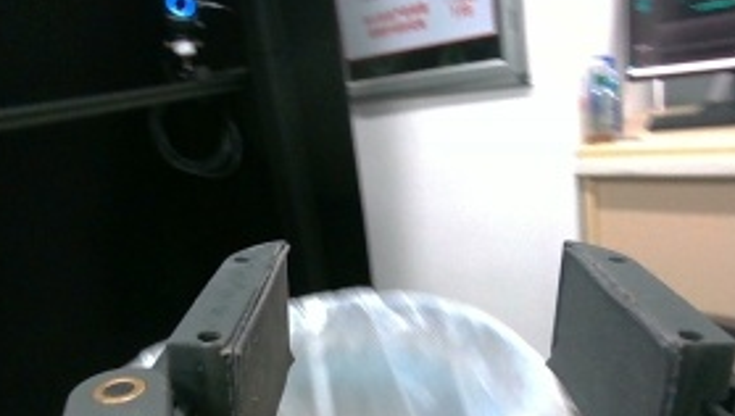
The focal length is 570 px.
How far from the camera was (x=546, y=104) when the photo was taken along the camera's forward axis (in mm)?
1432

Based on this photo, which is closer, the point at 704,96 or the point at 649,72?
the point at 649,72

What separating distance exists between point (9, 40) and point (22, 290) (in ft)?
1.700

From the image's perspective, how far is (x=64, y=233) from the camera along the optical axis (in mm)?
1291

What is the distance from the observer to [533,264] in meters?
1.583

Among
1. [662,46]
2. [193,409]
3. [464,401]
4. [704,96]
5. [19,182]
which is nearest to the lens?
[193,409]

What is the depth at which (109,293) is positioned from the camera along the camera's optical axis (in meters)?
1.373

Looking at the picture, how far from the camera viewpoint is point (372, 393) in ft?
1.241

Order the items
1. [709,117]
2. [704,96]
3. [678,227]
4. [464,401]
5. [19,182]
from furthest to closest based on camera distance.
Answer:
1. [704,96]
2. [709,117]
3. [678,227]
4. [19,182]
5. [464,401]

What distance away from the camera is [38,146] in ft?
4.065

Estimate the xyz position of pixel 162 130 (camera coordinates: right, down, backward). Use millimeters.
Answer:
(-515, -193, -1461)

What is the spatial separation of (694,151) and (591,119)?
0.862ft

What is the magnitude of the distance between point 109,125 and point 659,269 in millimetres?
1367

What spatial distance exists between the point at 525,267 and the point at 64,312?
1179 millimetres

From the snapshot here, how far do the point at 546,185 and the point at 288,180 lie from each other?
2.290ft

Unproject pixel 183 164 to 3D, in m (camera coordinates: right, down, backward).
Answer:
(-0.477, -0.111, -1.500)

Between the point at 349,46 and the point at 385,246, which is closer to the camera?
the point at 349,46

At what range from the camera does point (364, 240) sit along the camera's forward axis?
5.543 feet

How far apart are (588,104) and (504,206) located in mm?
340

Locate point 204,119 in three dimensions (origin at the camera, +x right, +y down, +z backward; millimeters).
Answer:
(-437, -234, -1560)

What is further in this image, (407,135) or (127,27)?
(407,135)

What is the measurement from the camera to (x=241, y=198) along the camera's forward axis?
1654mm

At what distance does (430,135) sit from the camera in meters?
1.662
